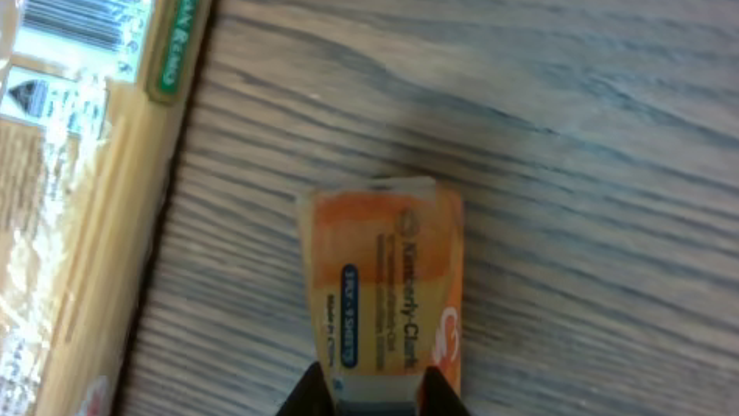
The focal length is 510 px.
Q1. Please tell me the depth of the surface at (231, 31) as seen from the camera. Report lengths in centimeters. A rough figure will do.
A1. Roughly 13 centimeters.

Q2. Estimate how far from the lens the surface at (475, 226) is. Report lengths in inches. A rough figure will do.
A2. Maybe 5 inches.

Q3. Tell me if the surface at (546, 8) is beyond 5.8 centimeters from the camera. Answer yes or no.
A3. Yes

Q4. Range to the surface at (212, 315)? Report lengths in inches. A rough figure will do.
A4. Somewhere near 5 inches.

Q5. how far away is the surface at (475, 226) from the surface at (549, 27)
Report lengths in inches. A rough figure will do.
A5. 2 inches

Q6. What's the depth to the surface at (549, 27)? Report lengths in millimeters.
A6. Looks like 120 millimeters.

